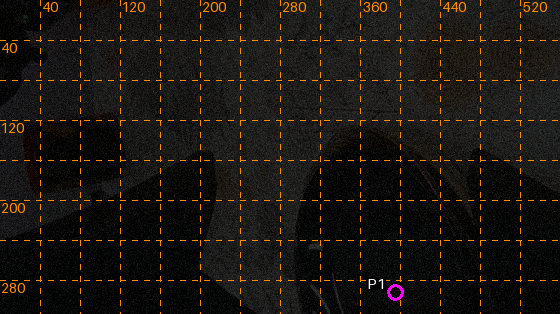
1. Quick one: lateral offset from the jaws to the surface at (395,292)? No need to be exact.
right: 1 inch
